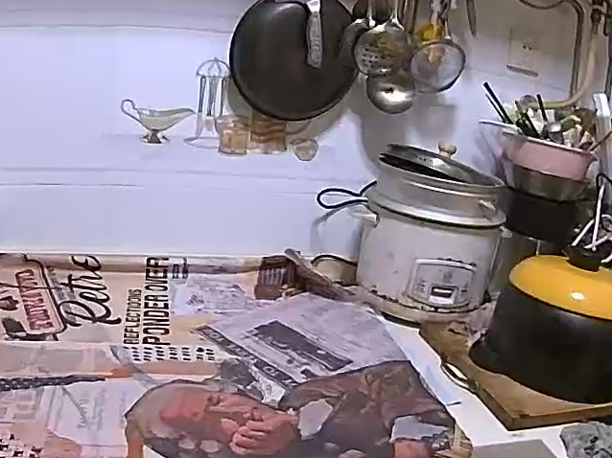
Would turning the camera right swing it toward or away from the yellow-lidded black pot at pixel (565, 329)? toward
Reading the photo right to left like a line of Arabic text, do you come to the rice cooker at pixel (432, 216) before or after the photo's centre? before
